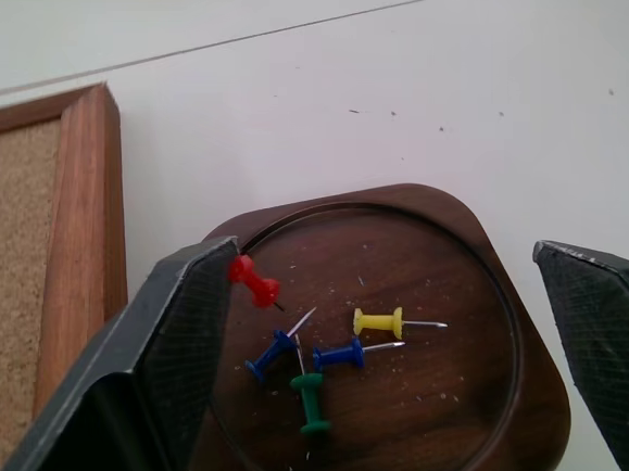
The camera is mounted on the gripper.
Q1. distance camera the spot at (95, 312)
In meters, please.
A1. Its depth is about 0.122 m.

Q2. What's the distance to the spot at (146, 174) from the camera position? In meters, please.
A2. It's about 0.173 m away.

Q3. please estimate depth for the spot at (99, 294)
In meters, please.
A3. It's 0.125 m away.

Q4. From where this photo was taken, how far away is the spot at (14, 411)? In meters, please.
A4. Roughly 0.110 m.

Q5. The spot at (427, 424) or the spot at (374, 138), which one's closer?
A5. That's the spot at (427, 424).

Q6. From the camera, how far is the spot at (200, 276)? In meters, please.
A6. Roughly 0.080 m.

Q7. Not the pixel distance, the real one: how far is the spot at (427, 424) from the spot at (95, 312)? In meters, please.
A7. My estimate is 0.096 m.

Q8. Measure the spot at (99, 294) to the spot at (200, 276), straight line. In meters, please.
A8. About 0.062 m apart.

